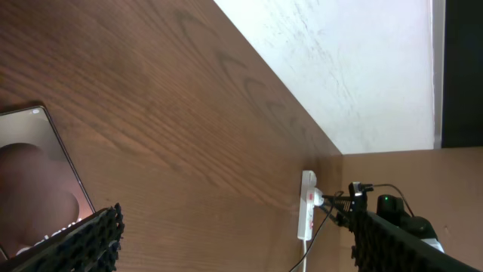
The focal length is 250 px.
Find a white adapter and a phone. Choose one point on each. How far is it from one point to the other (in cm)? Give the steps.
White adapter: pixel (311, 193), depth ≈ 72.7 cm
Phone: pixel (46, 203), depth ≈ 24.8 cm
Offset in the image plane ≈ 41.5 cm
Depth offset = 72.7 − 24.8 = 47.9 cm
Distance = √(offset in the image plane² + depth offset²) = √(41.5² + 47.9²) = 63.4 cm
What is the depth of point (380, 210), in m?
0.683
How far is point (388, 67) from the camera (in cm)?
60.3
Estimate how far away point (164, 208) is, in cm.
36.8
